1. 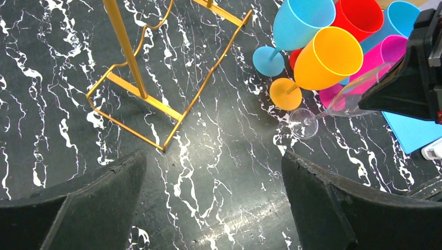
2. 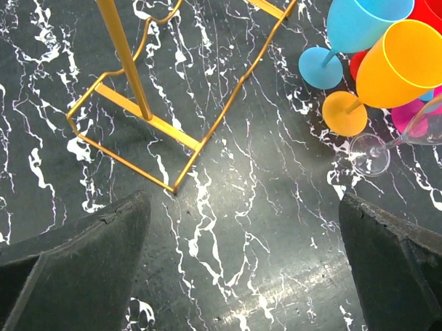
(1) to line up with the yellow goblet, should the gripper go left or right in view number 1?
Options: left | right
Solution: right
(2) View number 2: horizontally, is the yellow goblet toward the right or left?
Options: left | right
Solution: right
